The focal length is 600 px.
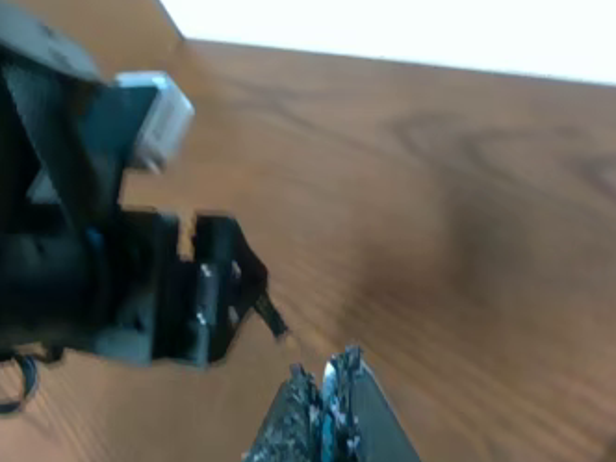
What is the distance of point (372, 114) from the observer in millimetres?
655

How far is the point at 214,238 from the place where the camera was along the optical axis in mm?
269

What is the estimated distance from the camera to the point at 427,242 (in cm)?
51.3

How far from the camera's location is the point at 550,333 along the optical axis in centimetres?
41.9

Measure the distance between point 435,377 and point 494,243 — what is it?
0.122 m

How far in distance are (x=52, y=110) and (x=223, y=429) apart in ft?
1.211

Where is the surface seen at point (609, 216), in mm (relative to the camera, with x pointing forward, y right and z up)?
(457, 230, 11)

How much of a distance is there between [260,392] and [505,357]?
7.57 inches

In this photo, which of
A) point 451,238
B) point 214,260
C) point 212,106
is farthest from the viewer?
point 212,106

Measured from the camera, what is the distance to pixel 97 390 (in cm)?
56.3

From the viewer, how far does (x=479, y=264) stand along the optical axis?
478 mm

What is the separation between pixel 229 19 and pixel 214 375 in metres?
0.556

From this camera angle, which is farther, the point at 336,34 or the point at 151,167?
the point at 336,34

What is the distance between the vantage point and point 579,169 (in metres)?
0.494

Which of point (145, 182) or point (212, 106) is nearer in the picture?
point (145, 182)

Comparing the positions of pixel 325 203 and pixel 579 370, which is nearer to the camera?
pixel 579 370

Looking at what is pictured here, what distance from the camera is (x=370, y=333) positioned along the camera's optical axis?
1.578ft

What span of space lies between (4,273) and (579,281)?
1.241 ft

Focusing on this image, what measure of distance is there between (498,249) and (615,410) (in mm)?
149

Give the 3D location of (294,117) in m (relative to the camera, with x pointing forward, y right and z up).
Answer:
(0.710, -0.016, 0.134)

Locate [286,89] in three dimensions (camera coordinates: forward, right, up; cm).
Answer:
(75.5, -2.7, 17.8)

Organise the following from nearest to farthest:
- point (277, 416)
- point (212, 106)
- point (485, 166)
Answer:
point (277, 416), point (485, 166), point (212, 106)

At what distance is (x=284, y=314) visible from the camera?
1.730ft
